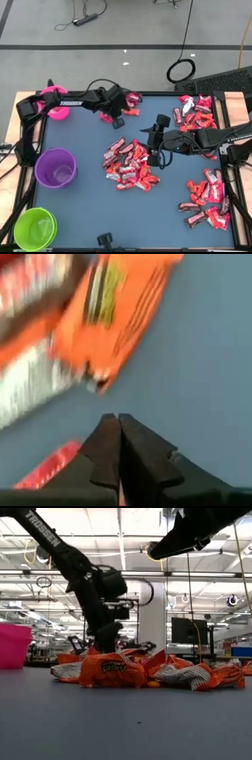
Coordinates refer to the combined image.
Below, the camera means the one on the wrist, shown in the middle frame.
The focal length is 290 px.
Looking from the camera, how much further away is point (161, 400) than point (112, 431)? around 1.9 inches
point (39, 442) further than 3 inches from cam yes
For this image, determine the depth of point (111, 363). around 4.8 inches
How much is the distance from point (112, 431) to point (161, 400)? around 2.1 inches
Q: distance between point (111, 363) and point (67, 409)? around 1.3 inches
